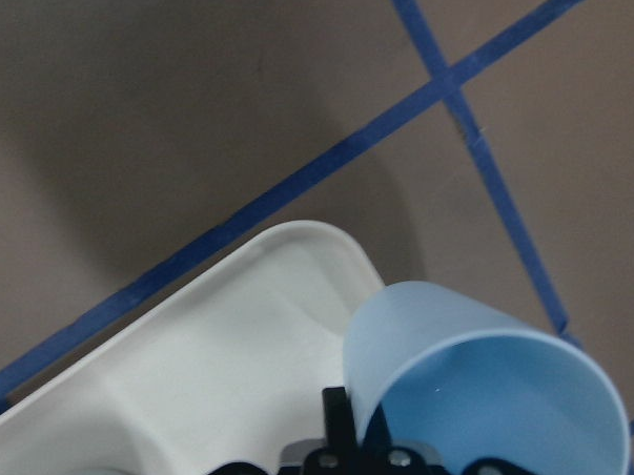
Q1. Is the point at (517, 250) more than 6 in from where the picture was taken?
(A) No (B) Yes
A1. B

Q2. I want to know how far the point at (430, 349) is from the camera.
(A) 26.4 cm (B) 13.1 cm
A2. B

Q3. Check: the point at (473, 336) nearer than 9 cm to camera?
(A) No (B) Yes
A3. A

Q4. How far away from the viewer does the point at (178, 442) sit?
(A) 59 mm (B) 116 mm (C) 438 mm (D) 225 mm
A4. D

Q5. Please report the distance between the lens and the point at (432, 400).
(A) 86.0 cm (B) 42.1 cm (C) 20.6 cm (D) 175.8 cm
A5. C

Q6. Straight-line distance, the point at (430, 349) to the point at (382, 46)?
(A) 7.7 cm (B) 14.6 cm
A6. B

